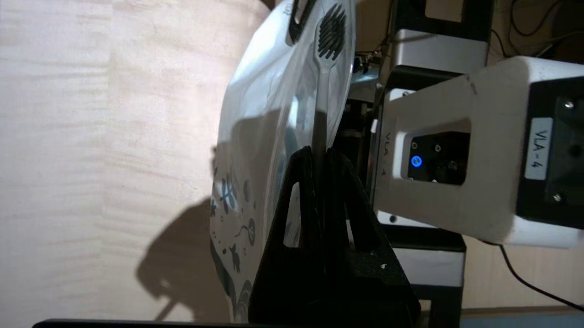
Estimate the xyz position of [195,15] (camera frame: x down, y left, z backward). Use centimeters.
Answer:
(-12.7, 8.0, -24.5)

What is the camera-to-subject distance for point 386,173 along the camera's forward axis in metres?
0.410

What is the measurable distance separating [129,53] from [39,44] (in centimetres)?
6.5

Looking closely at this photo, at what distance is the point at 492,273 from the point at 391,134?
43.44 inches

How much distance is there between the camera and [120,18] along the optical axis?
23.6 cm

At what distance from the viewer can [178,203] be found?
0.248 m

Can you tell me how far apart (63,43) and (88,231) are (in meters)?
0.150

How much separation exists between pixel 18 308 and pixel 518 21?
61.17 inches

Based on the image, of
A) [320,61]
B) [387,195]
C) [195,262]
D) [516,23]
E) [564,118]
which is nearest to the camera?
[320,61]

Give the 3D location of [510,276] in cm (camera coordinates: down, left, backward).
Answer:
(44.7, -89.2, -119.8)

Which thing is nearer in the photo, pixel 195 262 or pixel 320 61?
pixel 320 61

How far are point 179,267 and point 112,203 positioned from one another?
0.076m

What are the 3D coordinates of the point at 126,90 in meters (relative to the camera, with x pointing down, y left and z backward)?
(-0.062, 0.133, -0.238)

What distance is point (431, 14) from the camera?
0.424m

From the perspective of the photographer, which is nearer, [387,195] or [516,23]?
[387,195]

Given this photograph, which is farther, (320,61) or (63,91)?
(63,91)

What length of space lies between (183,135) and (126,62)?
0.073 metres

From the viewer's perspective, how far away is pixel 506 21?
1113 millimetres

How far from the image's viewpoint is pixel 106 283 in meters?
0.240

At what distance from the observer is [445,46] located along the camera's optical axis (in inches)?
16.51

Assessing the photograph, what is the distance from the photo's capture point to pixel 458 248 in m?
0.433

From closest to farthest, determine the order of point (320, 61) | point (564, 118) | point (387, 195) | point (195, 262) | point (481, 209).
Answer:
point (320, 61), point (564, 118), point (481, 209), point (195, 262), point (387, 195)

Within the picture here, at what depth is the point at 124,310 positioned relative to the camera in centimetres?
24.3
